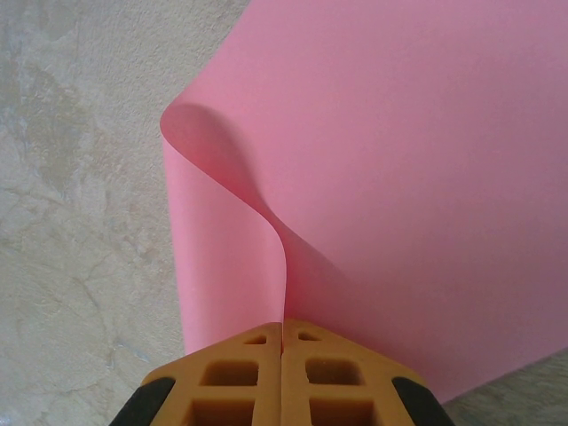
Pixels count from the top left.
From the viewpoint of this photo, the spot at pixel (71, 155) is 132 mm away.
From the viewpoint of this photo, the spot at pixel (99, 83) is 118 mm away.
From the viewpoint of this photo, the spot at pixel (296, 135) is 84 mm away.
From the viewpoint of this photo, the spot at pixel (364, 41) is 73 mm away.
